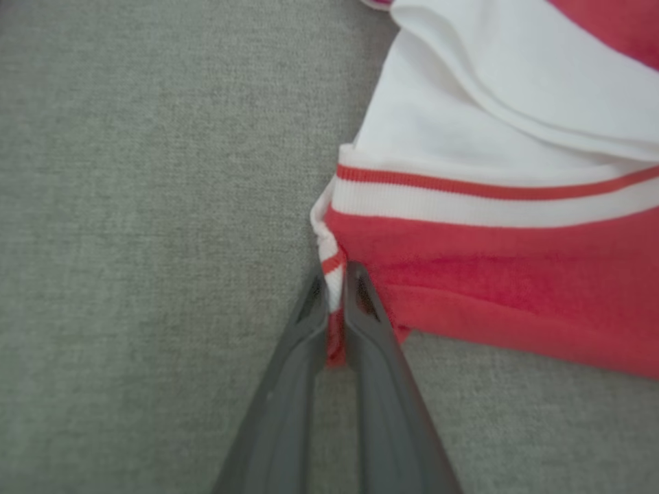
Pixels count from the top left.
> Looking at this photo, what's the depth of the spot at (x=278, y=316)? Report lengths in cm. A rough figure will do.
Its depth is about 9 centimetres.
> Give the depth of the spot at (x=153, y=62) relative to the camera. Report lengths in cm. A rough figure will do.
I'd say 11 centimetres.
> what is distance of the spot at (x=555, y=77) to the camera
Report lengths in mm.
I'd estimate 116 millimetres.
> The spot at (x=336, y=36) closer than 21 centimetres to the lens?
yes
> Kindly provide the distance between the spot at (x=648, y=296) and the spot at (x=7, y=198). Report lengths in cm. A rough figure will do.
approx 20 centimetres
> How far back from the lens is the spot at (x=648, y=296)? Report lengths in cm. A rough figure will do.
That's 10 centimetres.
